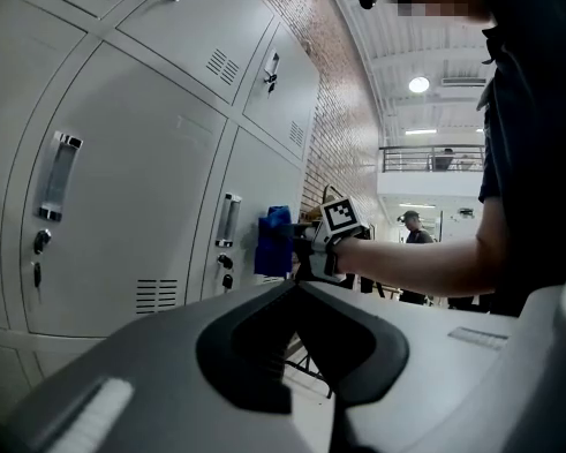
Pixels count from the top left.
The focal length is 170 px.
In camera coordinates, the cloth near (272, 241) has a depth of 39 cm.
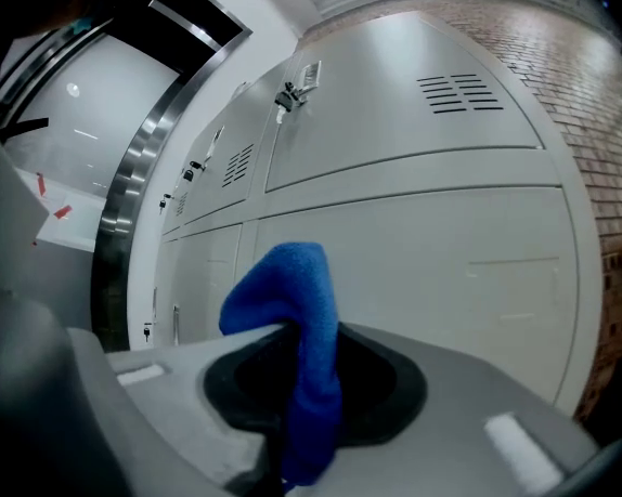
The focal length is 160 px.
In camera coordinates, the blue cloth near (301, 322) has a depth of 10 cm.
